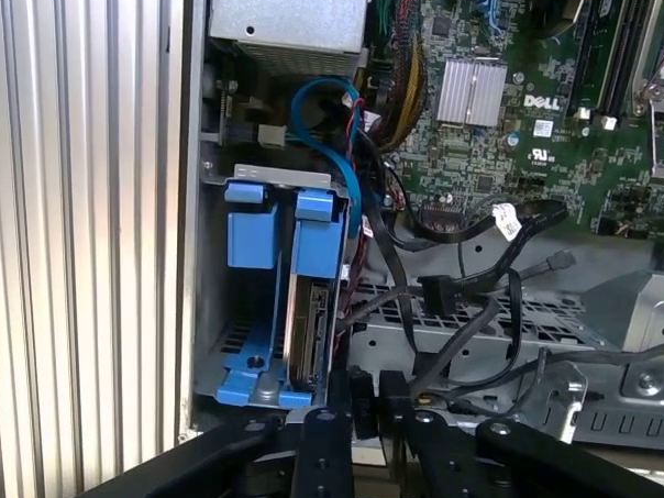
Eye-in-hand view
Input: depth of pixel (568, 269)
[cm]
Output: Approx. 35.9 centimetres
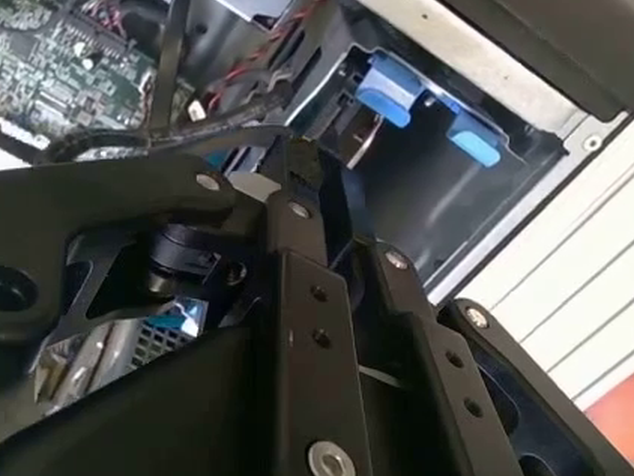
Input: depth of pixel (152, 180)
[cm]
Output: Approx. 10.0 centimetres
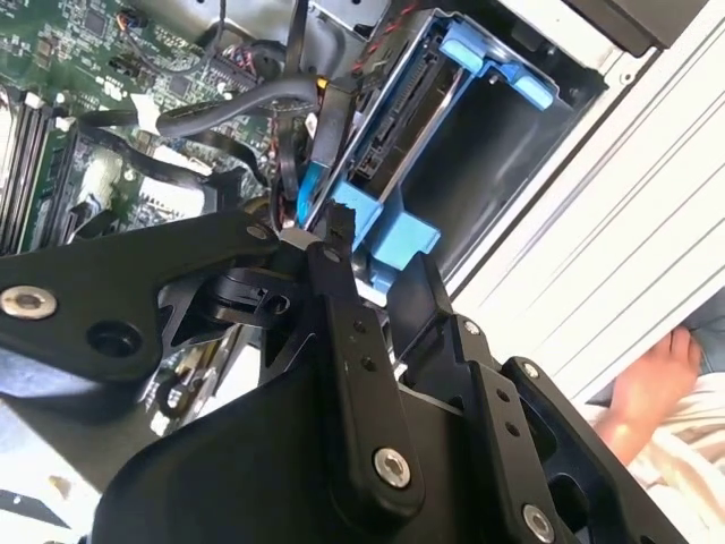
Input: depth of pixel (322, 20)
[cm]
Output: Approx. 29.2 centimetres
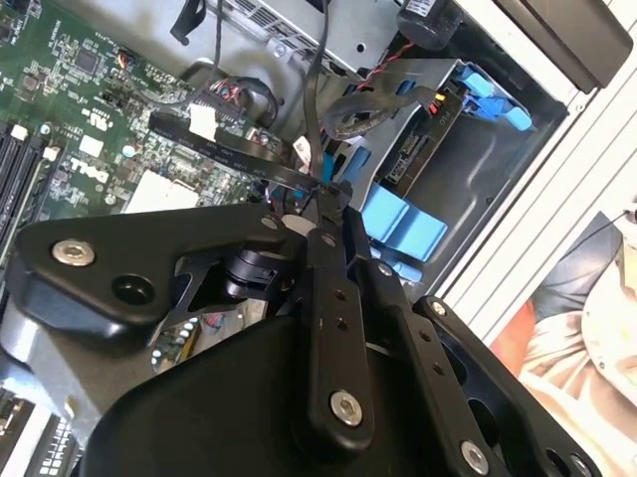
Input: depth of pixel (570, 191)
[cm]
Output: Approx. 45.4 centimetres
